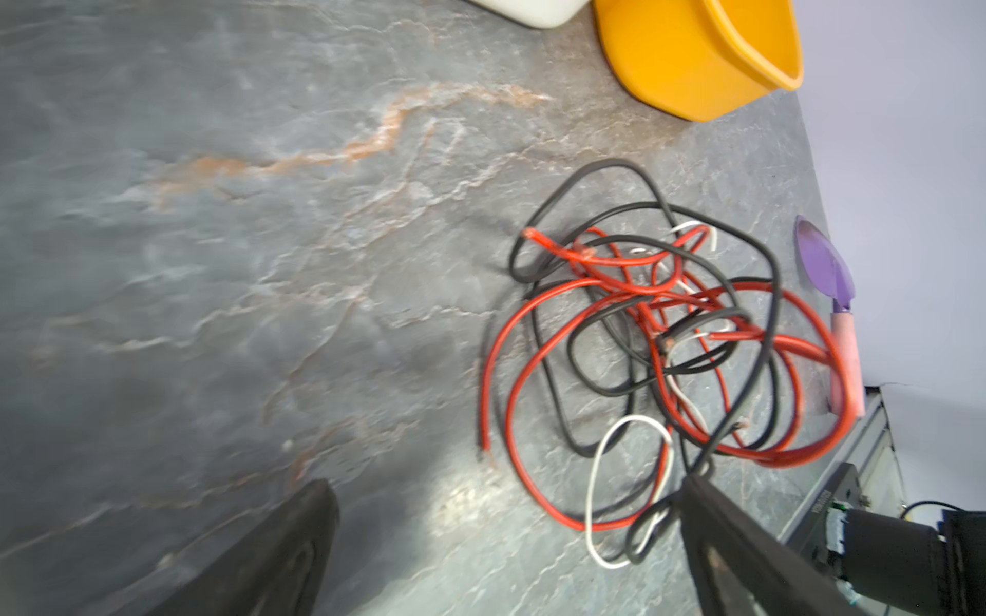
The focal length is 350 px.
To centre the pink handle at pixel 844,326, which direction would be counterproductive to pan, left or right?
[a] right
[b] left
b
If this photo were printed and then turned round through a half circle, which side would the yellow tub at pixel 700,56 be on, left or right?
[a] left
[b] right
a
